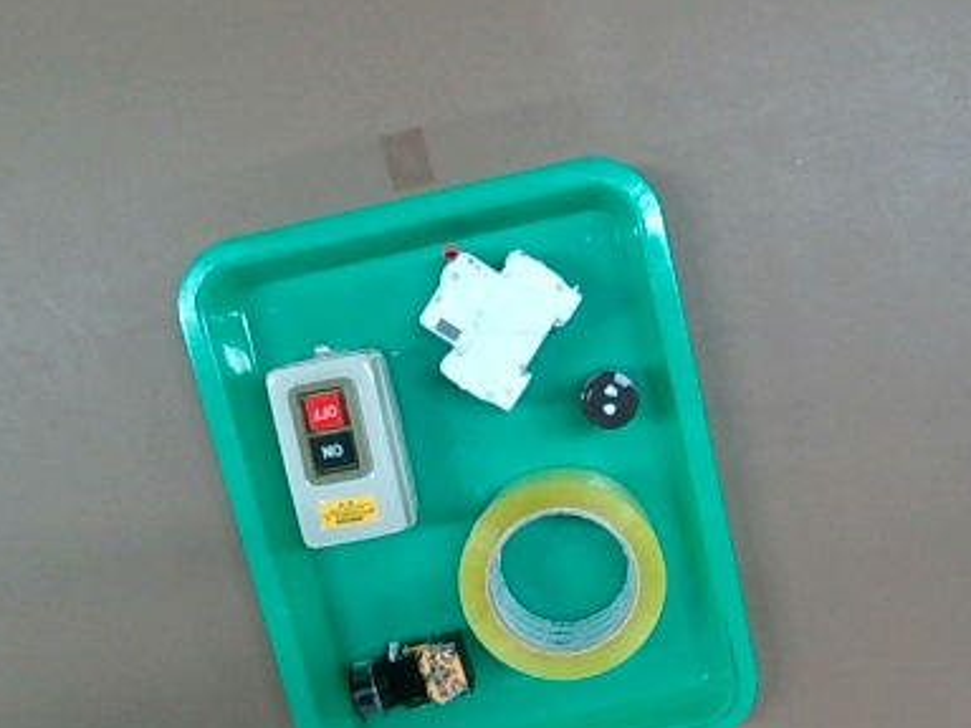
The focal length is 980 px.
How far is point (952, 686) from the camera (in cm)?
58.9
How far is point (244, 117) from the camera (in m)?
0.53
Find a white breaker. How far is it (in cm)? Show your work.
Pixel: (494, 319)
Endpoints: (449, 377), (527, 256)
Size in the image = sqrt((527 - 449)^2 + (377 - 256)^2) = 144 px
Actual size: about 7.5 cm
Distance = focal length * actual size / size in the image = 980 * 7.5 / 144 = 51.0 cm
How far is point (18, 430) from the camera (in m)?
0.55
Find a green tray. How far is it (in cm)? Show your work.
Pixel: (342, 281)
Endpoints: (244, 539), (706, 436)
Size in the image = sqrt((706 - 244)^2 + (539 - 436)^2) = 473 px
Actual size: about 25.7 cm
Distance = focal length * actual size / size in the image = 980 * 25.7 / 473 = 53.2 cm
